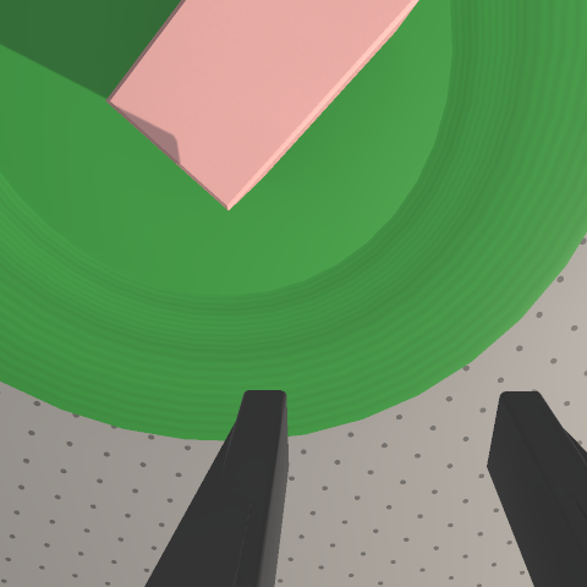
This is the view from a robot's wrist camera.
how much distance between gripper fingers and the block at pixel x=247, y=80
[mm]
About 75 millimeters
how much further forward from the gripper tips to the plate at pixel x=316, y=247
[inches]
About 3.7 inches
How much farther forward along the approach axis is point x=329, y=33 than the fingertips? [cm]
About 4.6 centimeters
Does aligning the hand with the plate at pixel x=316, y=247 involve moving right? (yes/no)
No
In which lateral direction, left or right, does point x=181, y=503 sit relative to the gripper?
Left
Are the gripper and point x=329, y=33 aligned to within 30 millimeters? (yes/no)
No
